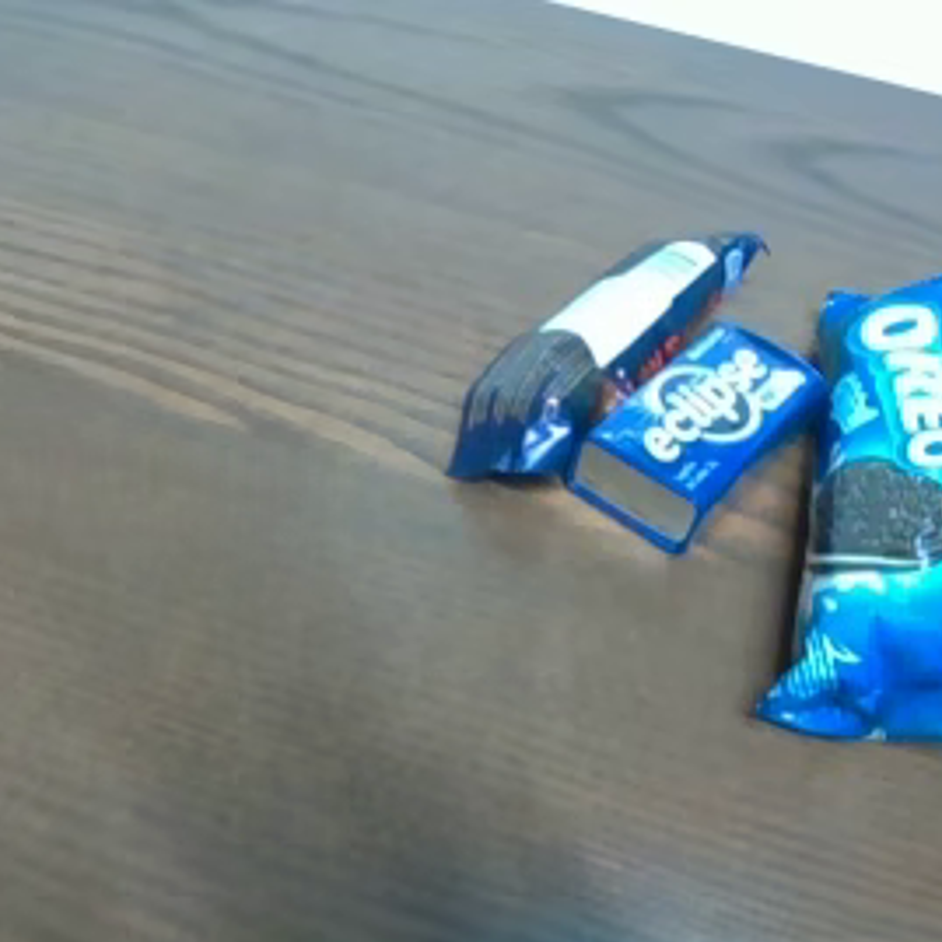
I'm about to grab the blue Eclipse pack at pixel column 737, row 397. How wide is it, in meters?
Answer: roughly 0.035 m
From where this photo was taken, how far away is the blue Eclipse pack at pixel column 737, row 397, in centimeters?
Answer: 31.6 cm, roughly.
